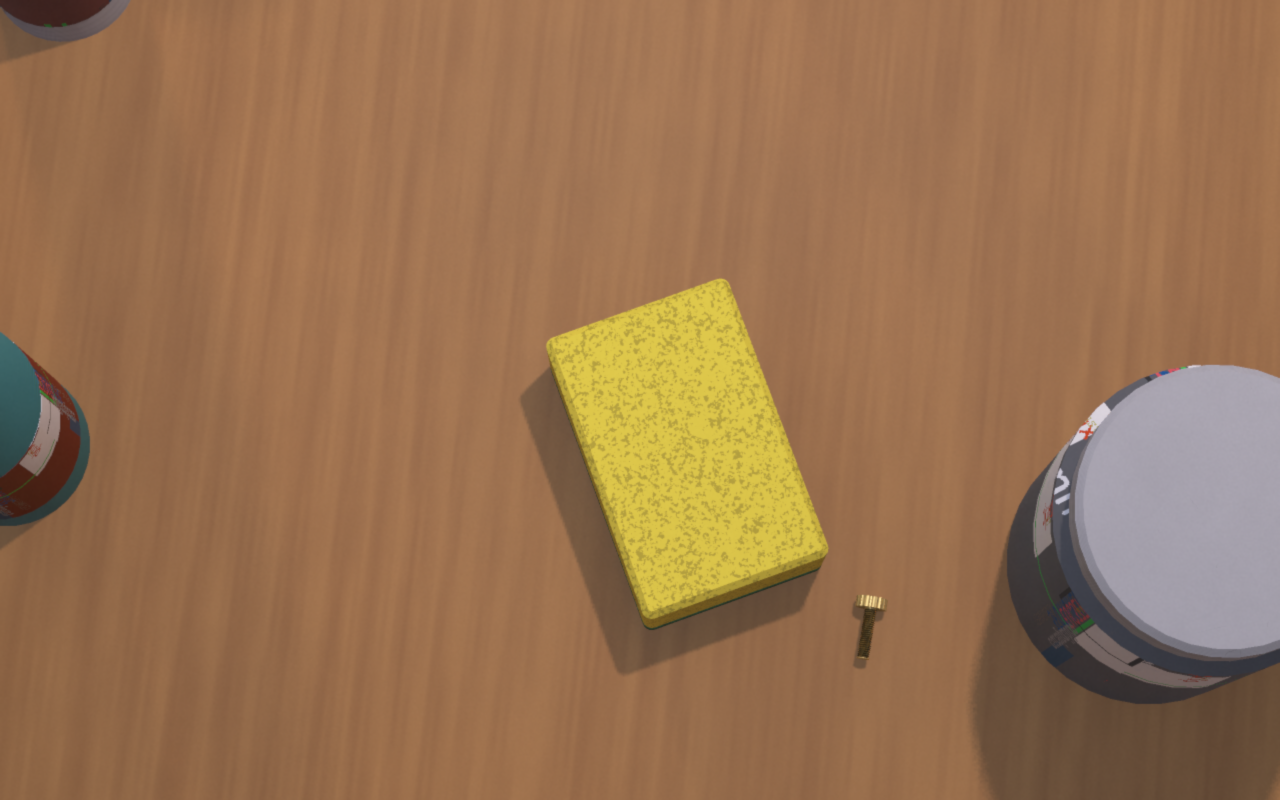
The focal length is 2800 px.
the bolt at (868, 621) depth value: 85.1cm
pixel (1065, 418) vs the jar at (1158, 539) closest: The jar at (1158, 539)
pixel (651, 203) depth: 88.1cm
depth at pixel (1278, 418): 73.8cm
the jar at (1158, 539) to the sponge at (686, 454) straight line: 15.7cm
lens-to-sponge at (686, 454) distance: 83.0cm
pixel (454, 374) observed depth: 87.2cm
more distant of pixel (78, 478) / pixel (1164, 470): Pixel (78, 478)
